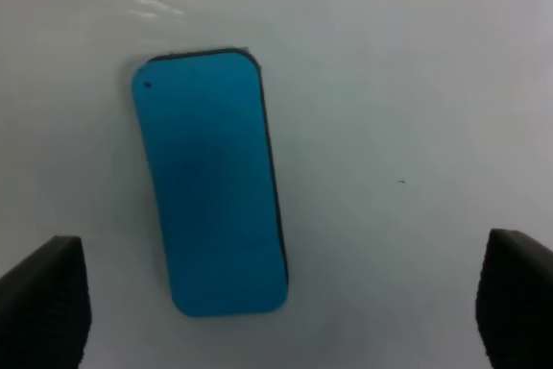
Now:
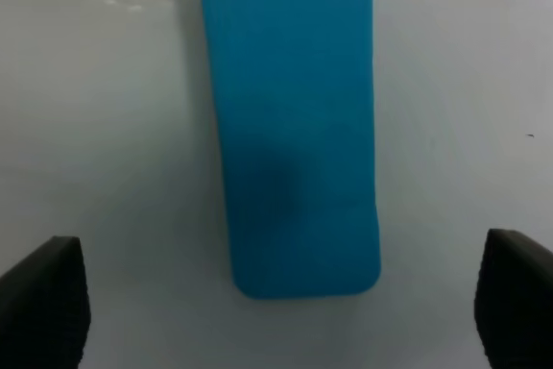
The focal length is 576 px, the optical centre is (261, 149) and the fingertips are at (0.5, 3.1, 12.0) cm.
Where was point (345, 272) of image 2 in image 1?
[258, 296]
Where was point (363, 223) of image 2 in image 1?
[269, 258]
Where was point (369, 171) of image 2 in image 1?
[271, 217]
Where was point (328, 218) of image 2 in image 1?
[243, 254]
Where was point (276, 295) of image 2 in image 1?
[206, 313]
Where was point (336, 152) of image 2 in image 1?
[246, 203]
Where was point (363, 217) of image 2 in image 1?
[269, 253]
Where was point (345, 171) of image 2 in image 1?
[253, 217]
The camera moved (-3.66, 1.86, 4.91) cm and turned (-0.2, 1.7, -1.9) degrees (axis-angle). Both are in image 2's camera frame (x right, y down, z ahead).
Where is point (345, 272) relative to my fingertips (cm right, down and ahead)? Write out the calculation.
Same point in image 1: (258, 296)
Lens distortion: small
With the camera's turn undone = (258, 296) rotated by (0.2, -1.7, 1.9) degrees = (236, 294)
Disparity in x = 236 − 345 = -109 px
Pixels from centre = 236 − 261 = -25 px
Depth = (focal length × move right − pixels from centre × move ahead) / disparity = (576 × (-3.66) − (-25) × 4.91) / (-109) = (-2108.16 − (-122.75)) / (-109) = -1985.41 / (-109) = 18.2 cm
Right of the camera = (x − centre x) × depth / focal length = (345 − 261) × 18.2 / 576 = 2.7 cm
Down from the camera = (y − centre y) × depth / focal length = (272 − 149) × 18.2 / 576 = 3.9 cm
From the fingertips = (right, down, depth) − fingertips = (2.7, 3.9, 18.2) − (0.5, 3.1, 12.0) = (2.2, 0.8, 6.2) cm
Between the fingers? no
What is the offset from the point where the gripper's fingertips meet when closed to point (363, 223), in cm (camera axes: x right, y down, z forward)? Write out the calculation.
Same point in image 1: (269, 258)
Lens distortion: small
With the camera's turn undone = (269, 258) rotated by (0.2, -1.7, 1.9) degrees = (248, 256)
Disparity in x = 248 − 363 = -115 px
Pixels from centre = 248 − 261 = -13 px
Depth = (focal length × move right − pixels from centre × move ahead) / disparity = (576 × (-3.66) − (-13) × 4.91) / (-115) = (-2108.16 − (-63.83)) / (-115) = -2044.33 / (-115) = 17.8 cm
Right of the camera = (x − centre x) × depth / focal length = (363 − 261) × 17.8 / 576 = 3.2 cm
Down from the camera = (y − centre y) × depth / focal length = (223 − 149) × 17.8 / 576 = 2.3 cm
From the fingertips = (right, down, depth) − fingertips = (3.2, 2.3, 17.8) − (0.5, 3.1, 12.0) = (2.7, -0.8, 5.8) cm
Between the fingers? no
